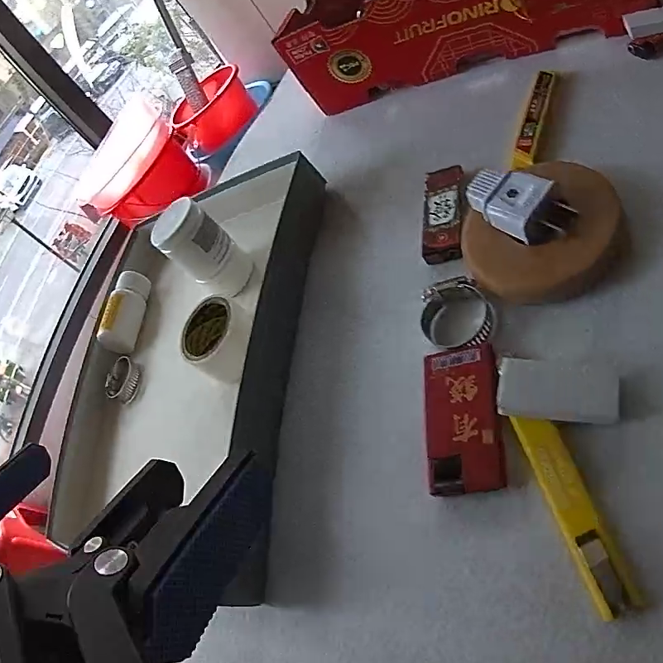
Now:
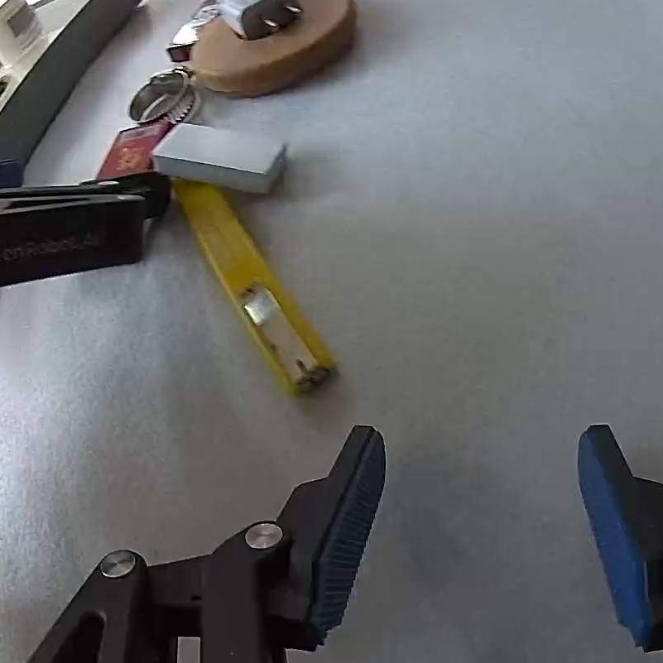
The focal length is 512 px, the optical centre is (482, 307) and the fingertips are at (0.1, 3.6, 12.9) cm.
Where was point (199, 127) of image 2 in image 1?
[533, 363]
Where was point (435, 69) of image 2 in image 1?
out of view
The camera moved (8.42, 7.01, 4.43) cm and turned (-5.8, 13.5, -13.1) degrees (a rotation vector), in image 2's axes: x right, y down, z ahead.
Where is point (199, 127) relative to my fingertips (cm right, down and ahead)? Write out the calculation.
Match in image 1: (533, 363)
Lens distortion: too large to triangulate
Estimated depth ≈ 17.1 cm
Right of the camera ≈ -11.2 cm
Down from the camera ≈ -7.1 cm
From the fingertips = (right, down, depth) - fingertips = (-11.2, -7.1, 17.1) - (0.1, 3.6, 12.9) = (-11.3, -10.7, 4.2) cm
Between the fingers? no
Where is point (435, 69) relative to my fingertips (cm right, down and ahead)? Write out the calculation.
Match in image 1: out of view, so can't triangulate
Estimated depth ≈ 20.3 cm
Right of the camera ≈ -2.0 cm
Down from the camera ≈ -10.2 cm
From the fingertips = (right, down, depth) - fingertips = (-2.0, -10.2, 20.3) - (0.1, 3.6, 12.9) = (-2.1, -13.8, 7.4) cm
Between the fingers? no
